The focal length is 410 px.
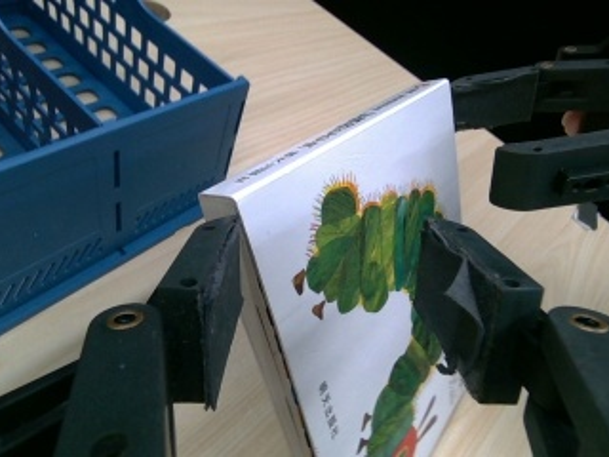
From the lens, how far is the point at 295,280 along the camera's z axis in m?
0.11

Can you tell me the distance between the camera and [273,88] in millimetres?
403

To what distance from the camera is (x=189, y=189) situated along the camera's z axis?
0.26 m

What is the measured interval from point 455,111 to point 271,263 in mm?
137

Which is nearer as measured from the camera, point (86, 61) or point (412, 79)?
point (86, 61)

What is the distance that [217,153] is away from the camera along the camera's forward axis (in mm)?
254

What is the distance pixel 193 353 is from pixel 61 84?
174 mm

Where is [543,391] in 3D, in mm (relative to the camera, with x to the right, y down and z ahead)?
(39, 27, 68)

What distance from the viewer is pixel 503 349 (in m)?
0.07

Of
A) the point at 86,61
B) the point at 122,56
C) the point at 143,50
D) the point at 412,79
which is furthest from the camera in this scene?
the point at 412,79

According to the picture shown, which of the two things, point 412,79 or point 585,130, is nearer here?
point 585,130

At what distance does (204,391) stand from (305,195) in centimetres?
5.2

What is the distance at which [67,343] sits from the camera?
204mm

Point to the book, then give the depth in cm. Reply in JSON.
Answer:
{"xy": [370, 315], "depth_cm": 14.7}

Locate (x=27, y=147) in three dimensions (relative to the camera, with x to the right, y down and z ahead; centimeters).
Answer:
(-17.6, -5.1, 25.7)

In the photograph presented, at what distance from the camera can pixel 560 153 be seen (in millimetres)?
135

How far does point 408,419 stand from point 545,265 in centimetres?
25.1

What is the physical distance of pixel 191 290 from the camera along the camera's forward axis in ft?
0.22
